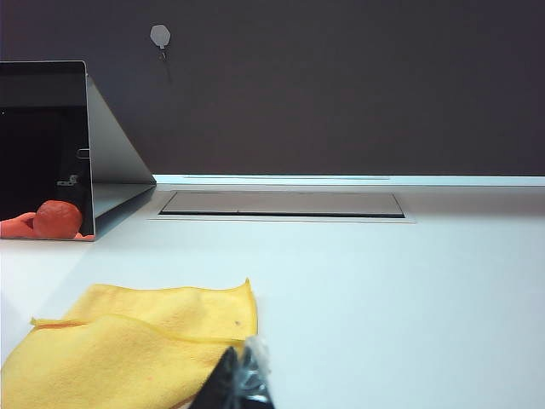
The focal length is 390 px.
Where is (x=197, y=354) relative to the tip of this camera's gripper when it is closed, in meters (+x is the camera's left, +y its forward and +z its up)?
(0.055, 0.216, -0.084)

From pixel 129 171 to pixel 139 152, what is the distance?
1.68 inches

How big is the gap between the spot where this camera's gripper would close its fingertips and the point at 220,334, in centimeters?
26.5

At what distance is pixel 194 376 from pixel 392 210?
39.8 centimetres

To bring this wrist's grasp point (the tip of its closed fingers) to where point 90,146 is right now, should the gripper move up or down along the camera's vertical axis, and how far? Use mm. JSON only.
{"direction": "up", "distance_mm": 111}

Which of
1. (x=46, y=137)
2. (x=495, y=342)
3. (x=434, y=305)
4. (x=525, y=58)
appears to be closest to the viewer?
(x=495, y=342)

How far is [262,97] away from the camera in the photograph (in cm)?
64.0

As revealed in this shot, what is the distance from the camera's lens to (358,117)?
2.117 feet

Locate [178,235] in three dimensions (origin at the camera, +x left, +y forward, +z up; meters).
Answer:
(0.135, 0.527, -0.044)

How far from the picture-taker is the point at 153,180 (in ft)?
2.291

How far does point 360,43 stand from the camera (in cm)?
59.8

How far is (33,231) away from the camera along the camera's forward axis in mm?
523

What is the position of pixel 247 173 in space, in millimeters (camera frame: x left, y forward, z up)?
(54, 699, 54)

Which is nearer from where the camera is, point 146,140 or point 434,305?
point 434,305

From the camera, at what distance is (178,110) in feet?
2.156

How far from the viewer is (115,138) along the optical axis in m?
0.593

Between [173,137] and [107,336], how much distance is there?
43.4 cm

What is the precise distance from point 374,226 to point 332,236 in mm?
68

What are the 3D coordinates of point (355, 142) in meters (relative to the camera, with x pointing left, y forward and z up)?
(-0.134, 0.664, 0.104)

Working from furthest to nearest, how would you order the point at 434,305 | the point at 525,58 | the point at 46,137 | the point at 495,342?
1. the point at 525,58
2. the point at 46,137
3. the point at 434,305
4. the point at 495,342

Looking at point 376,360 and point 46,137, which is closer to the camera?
point 376,360

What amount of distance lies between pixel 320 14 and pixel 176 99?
0.265 m

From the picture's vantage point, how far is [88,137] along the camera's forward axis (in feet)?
1.635

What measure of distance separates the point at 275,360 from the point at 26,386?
0.180m

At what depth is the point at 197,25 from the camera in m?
0.598

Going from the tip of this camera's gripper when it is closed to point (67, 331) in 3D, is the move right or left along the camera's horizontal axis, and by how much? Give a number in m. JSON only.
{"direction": "left", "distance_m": 0.168}

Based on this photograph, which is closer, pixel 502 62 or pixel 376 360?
pixel 376 360
